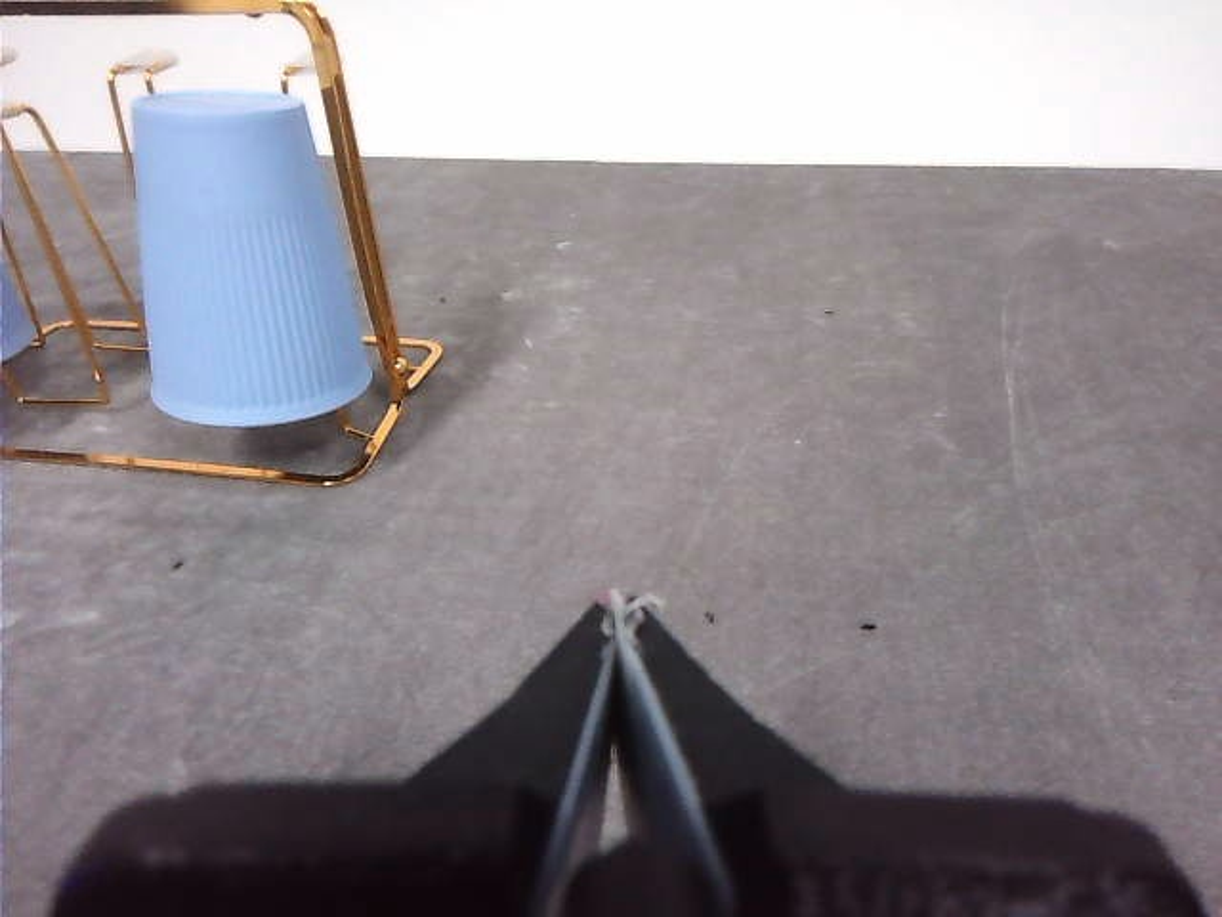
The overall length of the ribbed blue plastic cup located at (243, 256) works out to 4.5 inches.
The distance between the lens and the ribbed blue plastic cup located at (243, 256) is 11.7 inches.
